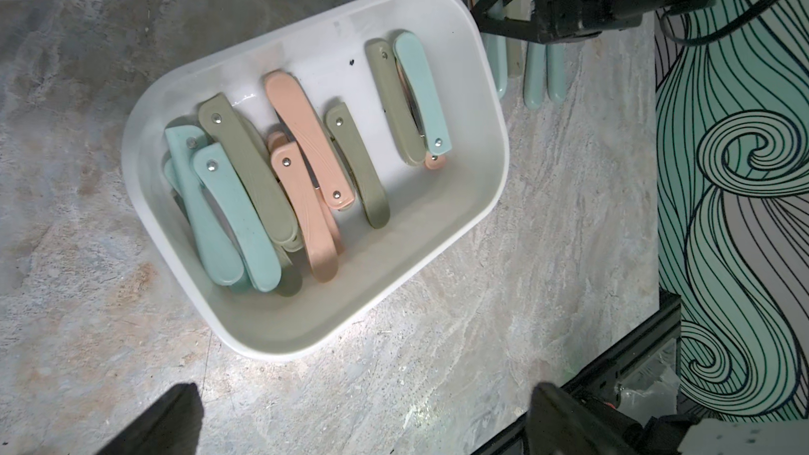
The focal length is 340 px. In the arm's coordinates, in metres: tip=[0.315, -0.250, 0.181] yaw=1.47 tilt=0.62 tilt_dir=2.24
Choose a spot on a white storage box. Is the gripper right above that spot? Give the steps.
White storage box: at (268, 325)
Where the gripper would land: (260, 276)
Error right in the picture ≈ 0.002 m
Error up in the picture ≈ -0.027 m
Picture right, in the arm's axes = (cos(yaw), sin(yaw)) = (cos(1.47), sin(1.47)) = (0.101, 0.995)
Picture up, in the arm's axes = (-sin(yaw), cos(yaw)) = (-0.995, 0.101)
Move = error right * picture right + error up * picture up = 0.002 * (0.101, 0.995) + (-0.027) * (-0.995, 0.101) = (0.027, -0.001) m
Goal = tip + move = (0.315, -0.250) + (0.027, -0.001) = (0.342, -0.251) m
Distance to move = sqrt(0.027^2 + (-0.001)^2) = 0.027 m
Lined up (within 0.02 m)? 0.027 >= 0.02, so no
